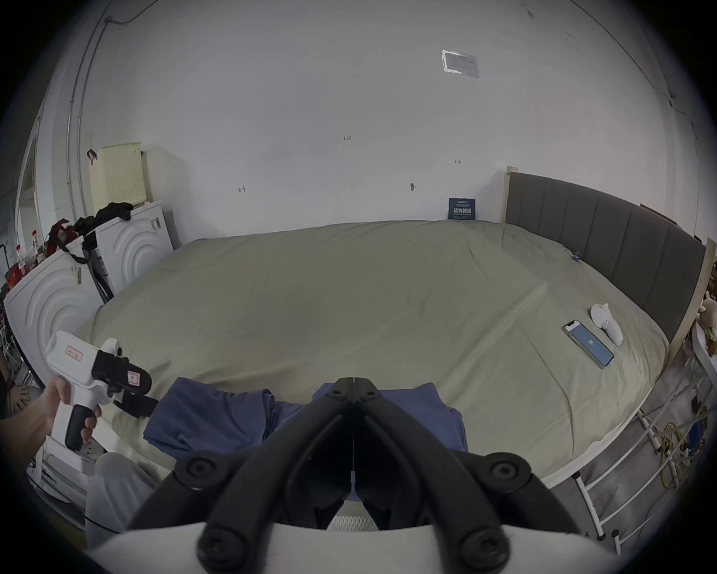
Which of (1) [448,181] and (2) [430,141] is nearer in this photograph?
(2) [430,141]

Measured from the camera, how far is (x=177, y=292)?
0.567 m

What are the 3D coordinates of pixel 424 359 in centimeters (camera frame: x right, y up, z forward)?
(10.8, -12.0, 33.8)

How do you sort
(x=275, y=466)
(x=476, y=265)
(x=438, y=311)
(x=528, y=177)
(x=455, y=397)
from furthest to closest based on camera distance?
(x=528, y=177)
(x=476, y=265)
(x=438, y=311)
(x=455, y=397)
(x=275, y=466)

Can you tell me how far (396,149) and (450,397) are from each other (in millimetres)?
1144

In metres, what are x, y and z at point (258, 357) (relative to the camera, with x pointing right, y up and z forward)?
(-0.178, -0.125, 0.353)

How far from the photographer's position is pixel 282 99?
84.1cm

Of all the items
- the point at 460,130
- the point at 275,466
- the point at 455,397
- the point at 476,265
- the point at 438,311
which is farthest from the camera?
the point at 460,130

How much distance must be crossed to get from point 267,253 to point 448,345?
0.712m

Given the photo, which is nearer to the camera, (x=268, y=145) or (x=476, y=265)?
(x=476, y=265)

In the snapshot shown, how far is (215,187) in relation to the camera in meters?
1.062

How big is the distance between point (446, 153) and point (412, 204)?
0.355 m

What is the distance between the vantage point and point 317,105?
0.872m

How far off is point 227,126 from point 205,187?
399mm

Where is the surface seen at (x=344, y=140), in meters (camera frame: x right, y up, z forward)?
(-0.069, 0.761, 0.976)

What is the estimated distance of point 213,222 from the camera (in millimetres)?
1172

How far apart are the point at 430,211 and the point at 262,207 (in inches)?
38.04

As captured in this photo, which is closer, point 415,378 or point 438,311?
point 415,378

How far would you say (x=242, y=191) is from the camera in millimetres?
1088

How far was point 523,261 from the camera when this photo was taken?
596 millimetres

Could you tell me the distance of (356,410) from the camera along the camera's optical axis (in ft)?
0.265

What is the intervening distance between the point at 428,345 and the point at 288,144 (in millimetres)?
1166

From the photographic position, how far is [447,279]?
1.803 feet
